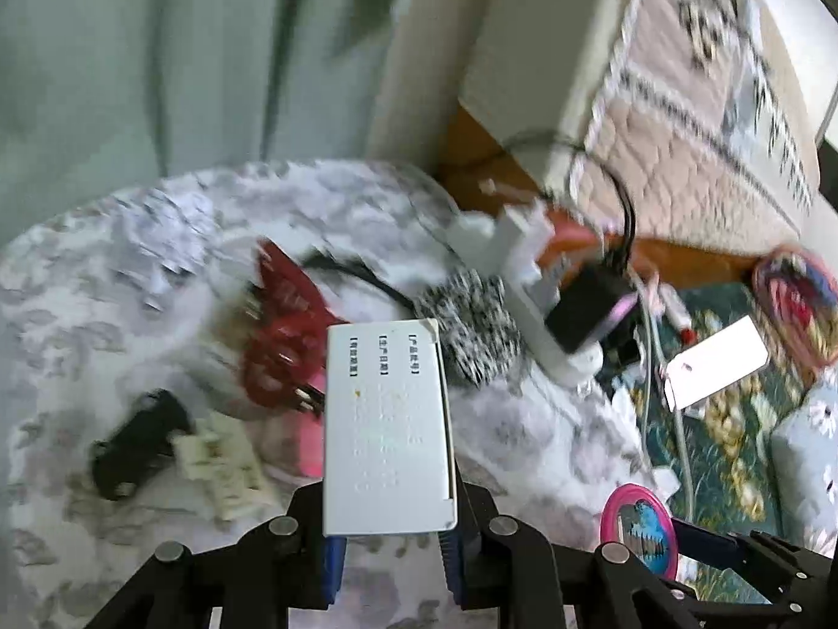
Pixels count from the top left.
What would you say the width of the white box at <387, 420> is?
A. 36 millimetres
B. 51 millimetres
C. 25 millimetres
C
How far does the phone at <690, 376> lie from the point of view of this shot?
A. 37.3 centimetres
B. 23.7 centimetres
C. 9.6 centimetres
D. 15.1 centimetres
A
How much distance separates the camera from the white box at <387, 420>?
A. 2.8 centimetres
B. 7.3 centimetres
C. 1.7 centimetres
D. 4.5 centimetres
B
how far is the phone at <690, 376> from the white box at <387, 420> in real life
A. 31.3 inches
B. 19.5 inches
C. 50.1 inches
B
